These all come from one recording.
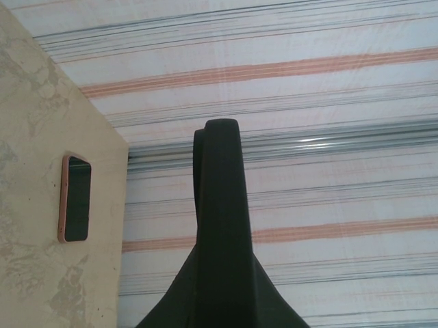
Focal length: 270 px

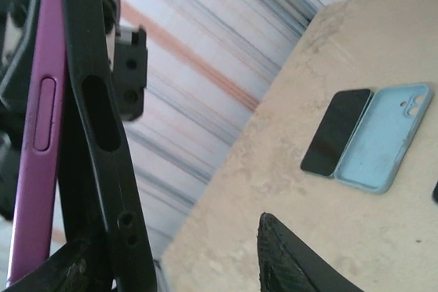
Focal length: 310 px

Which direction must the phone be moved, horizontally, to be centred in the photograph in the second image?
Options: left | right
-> left
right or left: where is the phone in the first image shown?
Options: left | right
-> left
